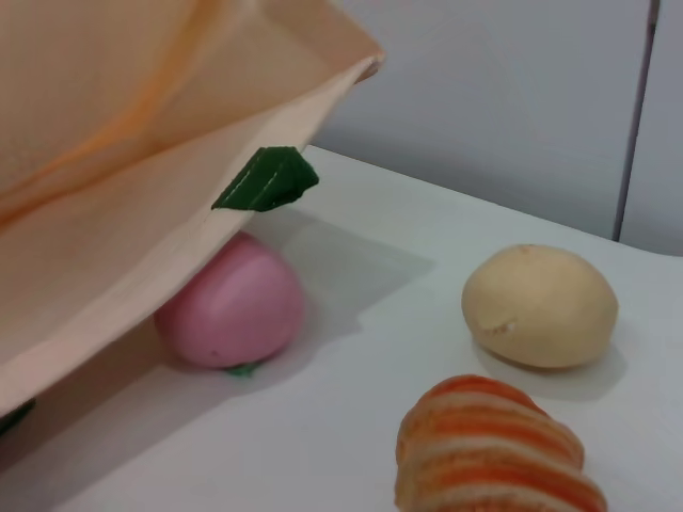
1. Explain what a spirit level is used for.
A spirit level is used to check whether a surface is perfectly horizontal or vertical.
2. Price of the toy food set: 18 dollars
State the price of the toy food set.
18 dollars
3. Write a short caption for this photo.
Toy food pieces on a white surface
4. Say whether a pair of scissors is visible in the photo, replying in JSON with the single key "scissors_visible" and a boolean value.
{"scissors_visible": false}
5. The round bun at pixel (539, 304) — depth? Use mm.
262 millimeters
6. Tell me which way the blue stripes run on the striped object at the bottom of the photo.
The stripes on that object are orange-red rather than blue, and they run roughly across it.
